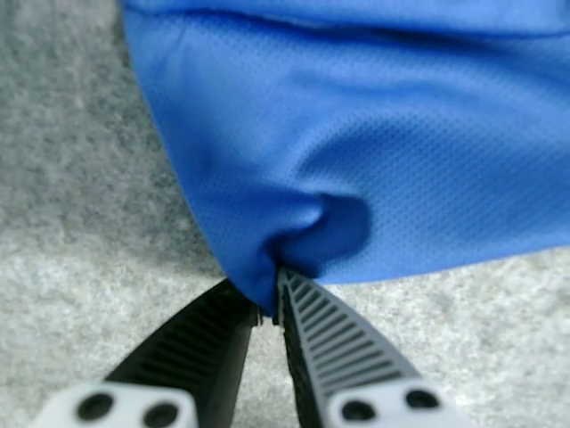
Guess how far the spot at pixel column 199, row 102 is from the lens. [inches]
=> Close to 3.7 inches.
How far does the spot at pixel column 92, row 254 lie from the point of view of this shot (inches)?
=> Estimated at 4.6 inches.
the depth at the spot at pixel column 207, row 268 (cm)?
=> Somewhere near 11.8 centimetres.
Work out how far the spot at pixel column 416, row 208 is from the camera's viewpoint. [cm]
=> Maybe 10.4 centimetres.
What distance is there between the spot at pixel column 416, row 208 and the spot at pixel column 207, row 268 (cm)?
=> That's roughly 6.0 centimetres.
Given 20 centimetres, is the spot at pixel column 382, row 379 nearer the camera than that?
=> Yes
